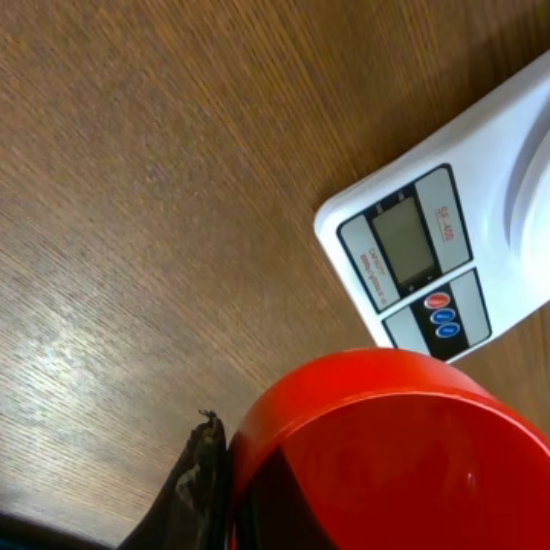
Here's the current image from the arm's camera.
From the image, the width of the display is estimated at 21 mm.
